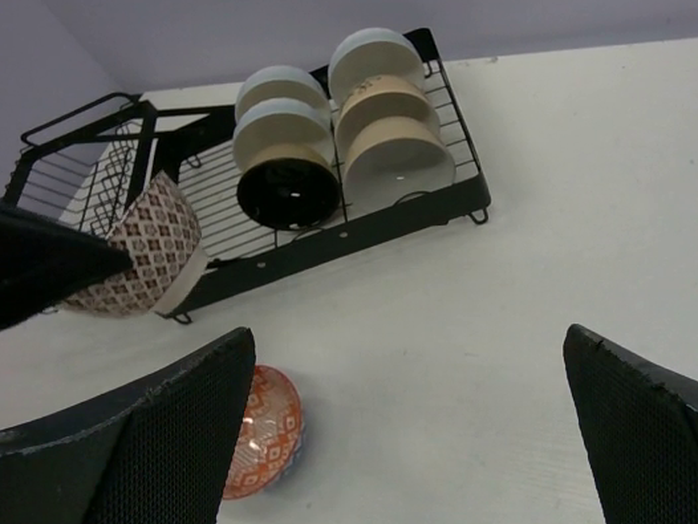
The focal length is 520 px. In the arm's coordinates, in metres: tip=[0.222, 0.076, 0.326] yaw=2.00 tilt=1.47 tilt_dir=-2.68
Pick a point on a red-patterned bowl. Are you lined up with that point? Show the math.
Red-patterned bowl: at (268, 442)
Going straight down, the gripper lands at: (540, 505)
Error right in the picture ≈ -0.210 m
Error up in the picture ≈ 0.051 m
Picture right, in the arm's axes = (cos(yaw), sin(yaw)) = (cos(2.00), sin(2.00)) = (-0.416, 0.909)
Picture up, in the arm's axes = (-sin(yaw), cos(yaw)) = (-0.909, -0.416)
Move = error right × picture right + error up × picture up = -0.210 × (-0.416, 0.909) + 0.051 × (-0.909, -0.416) = (0.041, -0.212) m
New position = tip + move = (0.222, 0.076) + (0.041, -0.212) = (0.263, -0.136) m
Distance to move = √(0.041² + (-0.212)²) = 0.216 m
Lined up (within 0.02 m)? 0.216 ≥ 0.02, so no
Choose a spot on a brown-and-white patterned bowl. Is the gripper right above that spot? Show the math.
Brown-and-white patterned bowl: at (157, 230)
Going straight down, the gripper lands at: (540, 505)
Error right in the picture ≈ -0.192 m
Error up in the picture ≈ 0.133 m
Picture right, in the arm's axes = (cos(yaw), sin(yaw)) = (cos(2.00), sin(2.00)) = (-0.416, 0.909)
Picture up, in the arm's axes = (-sin(yaw), cos(yaw)) = (-0.909, -0.416)
Move = error right × picture right + error up × picture up = -0.192 × (-0.416, 0.909) + 0.133 × (-0.909, -0.416) = (-0.041, -0.230) m
New position = tip + move = (0.222, 0.076) + (-0.041, -0.230) = (0.181, -0.154) m
Distance to move = √((-0.041)² + (-0.230)²) = 0.234 m
Lined up (within 0.02 m)? 0.234 ≥ 0.02, so no
